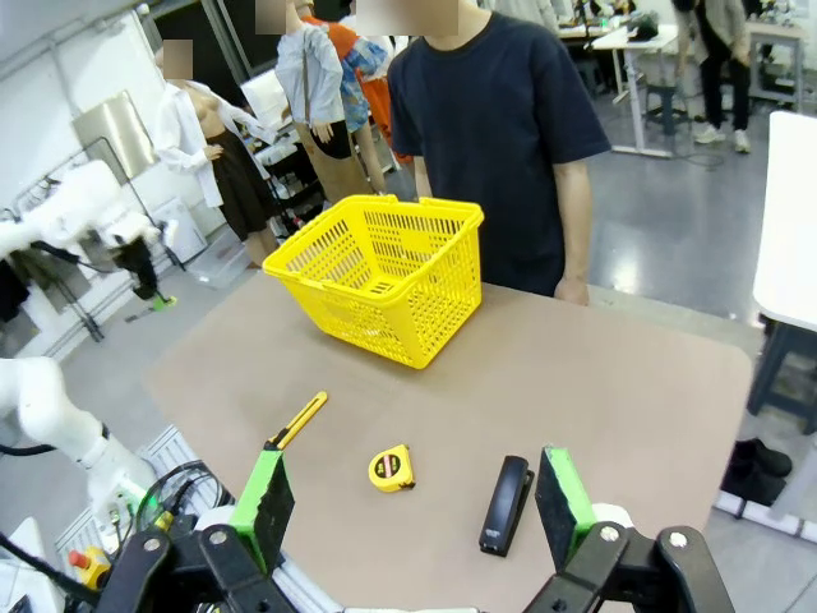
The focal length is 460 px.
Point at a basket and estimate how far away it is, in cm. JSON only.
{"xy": [381, 268], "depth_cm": 99.6}
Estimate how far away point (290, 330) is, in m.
0.98
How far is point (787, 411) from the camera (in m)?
1.21
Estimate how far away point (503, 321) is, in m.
0.79
